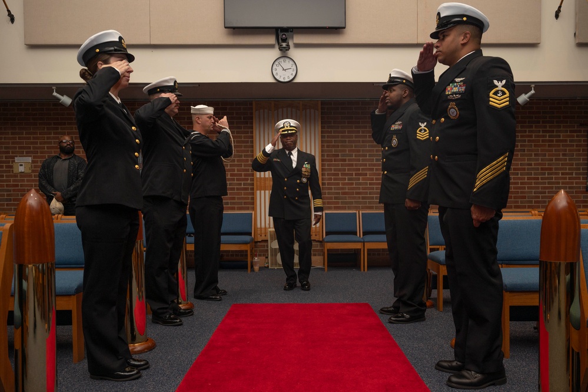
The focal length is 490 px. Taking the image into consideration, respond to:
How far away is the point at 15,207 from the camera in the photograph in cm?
714

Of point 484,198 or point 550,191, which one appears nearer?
point 484,198

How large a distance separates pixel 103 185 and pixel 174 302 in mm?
1813

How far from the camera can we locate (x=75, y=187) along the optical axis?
6141mm

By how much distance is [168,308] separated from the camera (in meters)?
3.80

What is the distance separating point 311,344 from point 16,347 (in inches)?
71.3

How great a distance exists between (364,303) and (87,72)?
9.89ft

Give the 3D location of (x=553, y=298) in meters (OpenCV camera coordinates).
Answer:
(0.87, 0.34, 1.63)

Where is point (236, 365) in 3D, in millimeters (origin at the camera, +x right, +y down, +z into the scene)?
(-322, 947, 2730)

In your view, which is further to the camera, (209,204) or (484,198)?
(209,204)

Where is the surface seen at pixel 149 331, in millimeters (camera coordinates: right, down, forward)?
(-1050, 982, 3545)

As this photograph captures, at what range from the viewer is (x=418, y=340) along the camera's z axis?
3234mm

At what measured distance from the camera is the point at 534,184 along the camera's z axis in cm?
737

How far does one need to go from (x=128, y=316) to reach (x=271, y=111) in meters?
4.81

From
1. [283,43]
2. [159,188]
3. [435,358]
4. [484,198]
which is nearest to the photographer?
[484,198]

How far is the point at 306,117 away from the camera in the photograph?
732 centimetres

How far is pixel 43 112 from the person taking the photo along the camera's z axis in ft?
23.7

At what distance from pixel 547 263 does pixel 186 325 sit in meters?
2.77

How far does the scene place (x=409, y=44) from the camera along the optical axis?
243 inches

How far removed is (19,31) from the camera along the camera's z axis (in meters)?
6.09

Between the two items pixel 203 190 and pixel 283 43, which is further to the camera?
pixel 283 43

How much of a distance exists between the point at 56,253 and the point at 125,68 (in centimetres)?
158

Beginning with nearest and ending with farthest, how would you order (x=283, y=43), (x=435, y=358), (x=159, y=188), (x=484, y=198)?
(x=484, y=198)
(x=435, y=358)
(x=159, y=188)
(x=283, y=43)
